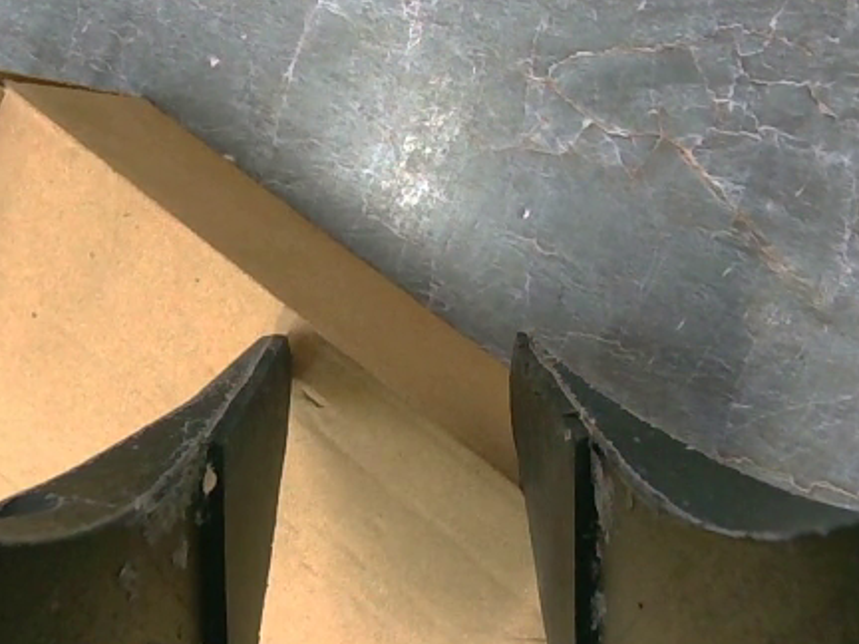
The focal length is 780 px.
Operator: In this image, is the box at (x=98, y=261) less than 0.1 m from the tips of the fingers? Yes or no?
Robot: yes
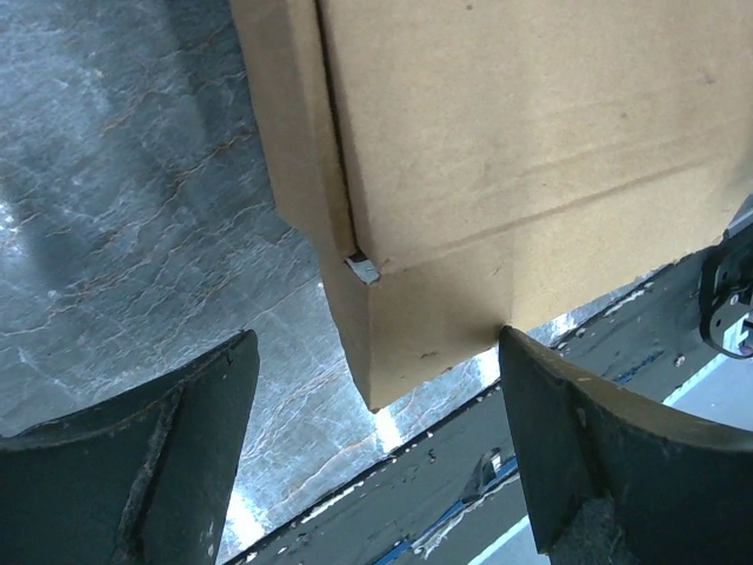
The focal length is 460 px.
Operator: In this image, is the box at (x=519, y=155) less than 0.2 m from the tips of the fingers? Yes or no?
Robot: yes
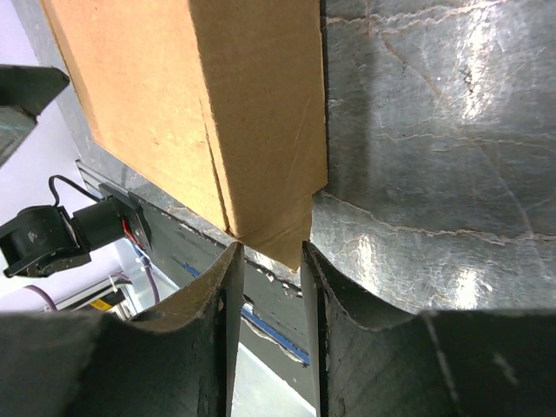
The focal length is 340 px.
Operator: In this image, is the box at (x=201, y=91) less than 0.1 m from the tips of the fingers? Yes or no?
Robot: yes
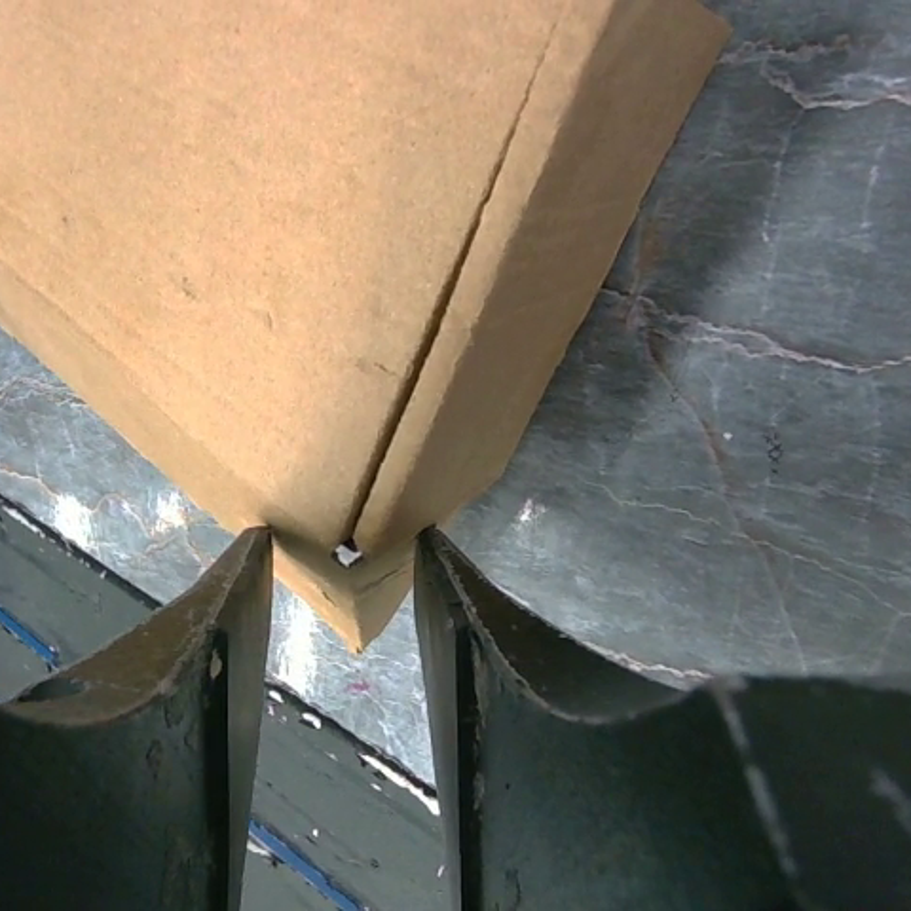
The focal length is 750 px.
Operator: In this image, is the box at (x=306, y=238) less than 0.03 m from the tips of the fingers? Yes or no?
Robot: no
